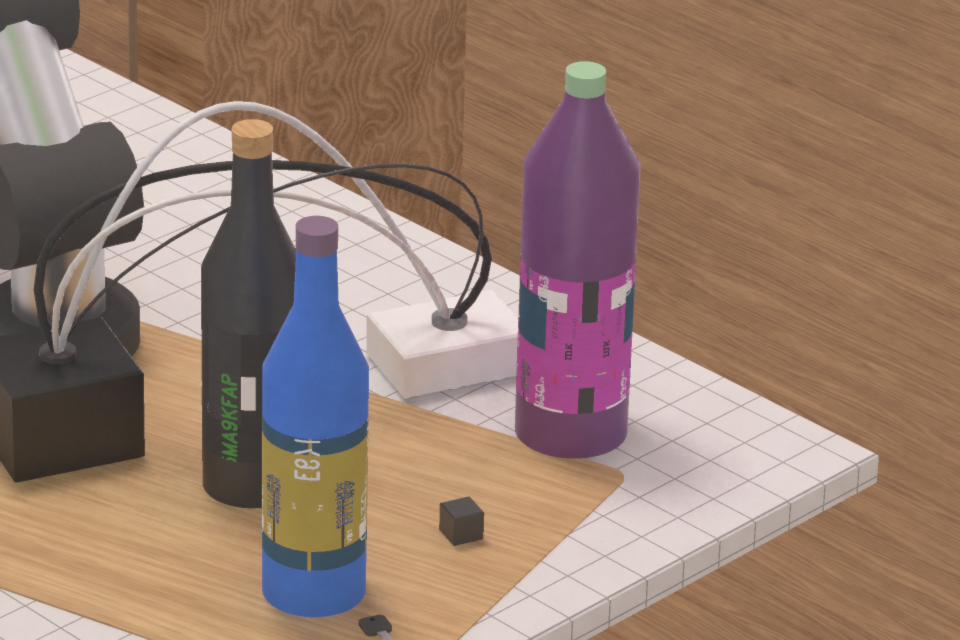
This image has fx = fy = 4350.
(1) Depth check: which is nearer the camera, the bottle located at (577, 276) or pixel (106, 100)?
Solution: the bottle located at (577, 276)
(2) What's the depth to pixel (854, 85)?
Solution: 584 centimeters
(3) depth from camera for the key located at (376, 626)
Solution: 313 centimeters
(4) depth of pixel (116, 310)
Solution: 346 centimeters
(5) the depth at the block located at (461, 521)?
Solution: 322 centimeters
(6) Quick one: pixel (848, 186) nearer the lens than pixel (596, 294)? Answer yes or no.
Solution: no
